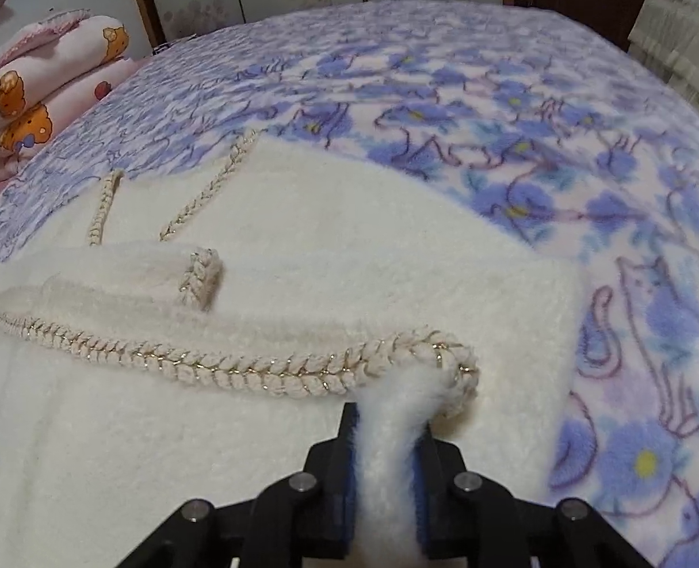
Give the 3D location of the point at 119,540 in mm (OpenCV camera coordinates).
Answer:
(-112, 112, 104)

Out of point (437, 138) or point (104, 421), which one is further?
point (437, 138)

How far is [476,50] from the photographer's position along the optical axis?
1.378 feet

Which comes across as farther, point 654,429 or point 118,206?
point 118,206

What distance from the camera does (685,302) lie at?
0.132 m

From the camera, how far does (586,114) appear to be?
0.275 metres

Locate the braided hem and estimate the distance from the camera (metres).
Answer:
[244,369], 0.143 metres

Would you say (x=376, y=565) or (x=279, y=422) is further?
(x=279, y=422)

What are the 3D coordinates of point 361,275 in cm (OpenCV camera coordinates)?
(0.6, -0.4, 17.4)

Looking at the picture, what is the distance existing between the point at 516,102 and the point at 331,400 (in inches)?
13.23

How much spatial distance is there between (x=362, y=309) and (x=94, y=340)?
16.1 centimetres

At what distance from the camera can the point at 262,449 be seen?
0.408 feet

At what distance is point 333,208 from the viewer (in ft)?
0.685

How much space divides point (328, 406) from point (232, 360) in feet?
0.162

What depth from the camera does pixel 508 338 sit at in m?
0.135

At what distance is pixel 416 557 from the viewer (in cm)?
8.6

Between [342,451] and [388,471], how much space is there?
20mm

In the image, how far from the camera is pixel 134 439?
134mm
